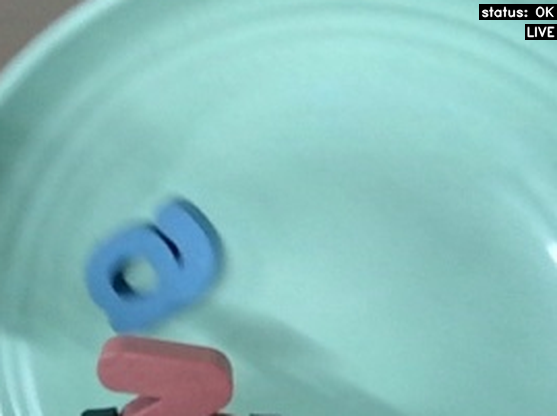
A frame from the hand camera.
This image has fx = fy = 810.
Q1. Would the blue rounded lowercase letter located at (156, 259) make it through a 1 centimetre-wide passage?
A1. nope

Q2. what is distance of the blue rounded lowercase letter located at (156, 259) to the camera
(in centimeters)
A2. 19.0 centimetres

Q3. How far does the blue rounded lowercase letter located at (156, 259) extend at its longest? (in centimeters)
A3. 3.4 centimetres

